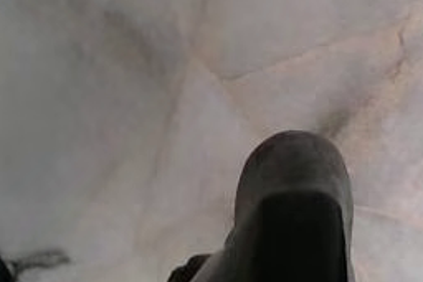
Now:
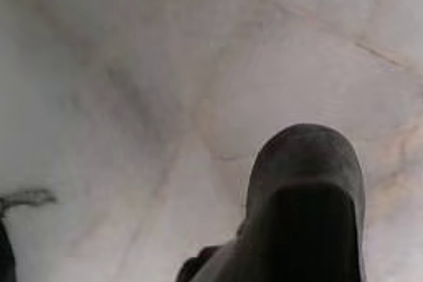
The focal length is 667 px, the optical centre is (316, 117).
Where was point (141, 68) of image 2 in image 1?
[136, 5]
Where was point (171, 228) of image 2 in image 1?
[189, 155]
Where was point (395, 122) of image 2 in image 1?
[389, 13]
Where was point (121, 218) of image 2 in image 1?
[139, 154]
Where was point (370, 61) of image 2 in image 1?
out of view
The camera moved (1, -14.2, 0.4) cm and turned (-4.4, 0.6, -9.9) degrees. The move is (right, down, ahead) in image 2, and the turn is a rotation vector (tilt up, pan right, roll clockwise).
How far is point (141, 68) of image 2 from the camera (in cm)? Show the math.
In image 1: (136, 5)
Lens distortion: small
Without the rotation = (136, 5) rotated by (4.4, -0.6, 9.9) degrees = (152, -79)
Shift in y = -79 − 68 = -147 px
Pixels from centre = -79 − 117 = -196 px
Depth = (focal length × move down − pixels from centre × move ahead) ÷ shift = (667 × (-14.2) − (-196) × 0.4) ÷ (-147) = (-9471.4 − (-78.4)) ÷ (-147) = -9393 ÷ (-147) = 63.9 cm
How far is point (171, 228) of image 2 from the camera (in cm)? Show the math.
In image 1: (189, 155)
Lens distortion: small
Without the rotation = (189, 155) rotated by (4.4, -0.6, 9.9) degrees = (182, 81)
Shift in y = 81 − 228 = -147 px
Pixels from centre = 81 − 117 = -36 px
Depth = (focal length × move down − pixels from centre × move ahead) ÷ shift = (667 × (-14.2) − (-36) × 0.4) ÷ (-147) = (-9471.4 − (-14.4)) ÷ (-147) = -9457 ÷ (-147) = 64.3 cm
